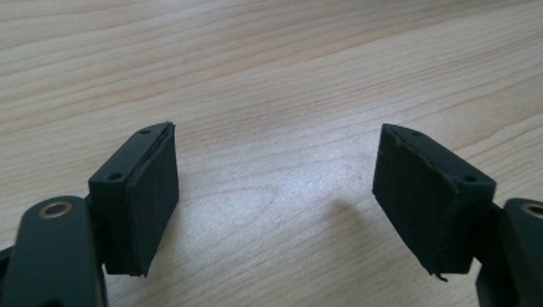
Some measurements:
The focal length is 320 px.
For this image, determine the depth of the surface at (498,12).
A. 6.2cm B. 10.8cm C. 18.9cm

C. 18.9cm

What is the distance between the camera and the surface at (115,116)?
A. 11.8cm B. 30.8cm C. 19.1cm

A. 11.8cm

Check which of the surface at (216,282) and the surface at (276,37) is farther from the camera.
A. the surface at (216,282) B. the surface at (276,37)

B. the surface at (276,37)

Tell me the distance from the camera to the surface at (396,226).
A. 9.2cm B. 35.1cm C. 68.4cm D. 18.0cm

A. 9.2cm

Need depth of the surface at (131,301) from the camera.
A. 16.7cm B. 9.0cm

B. 9.0cm

